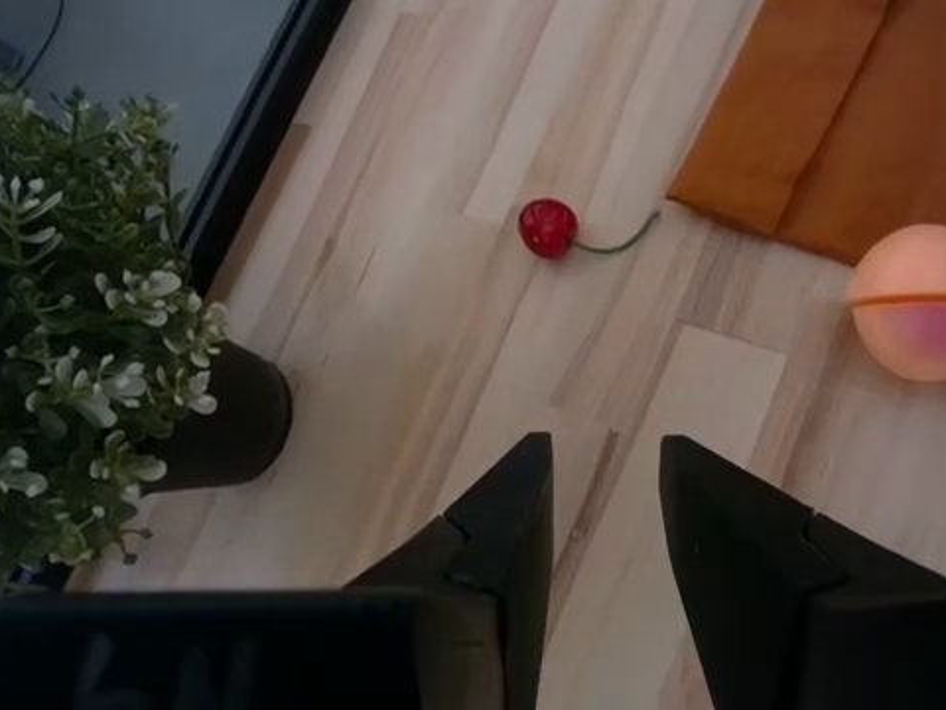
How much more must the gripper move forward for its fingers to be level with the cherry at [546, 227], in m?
0.179 m
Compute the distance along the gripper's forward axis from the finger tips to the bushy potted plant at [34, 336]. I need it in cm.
6.1 cm
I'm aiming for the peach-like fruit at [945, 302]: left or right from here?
Right
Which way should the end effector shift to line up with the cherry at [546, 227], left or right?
Left
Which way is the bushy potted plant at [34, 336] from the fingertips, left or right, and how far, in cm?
Left by 14.6 cm
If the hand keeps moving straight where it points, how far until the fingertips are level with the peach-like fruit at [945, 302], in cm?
8.5 cm
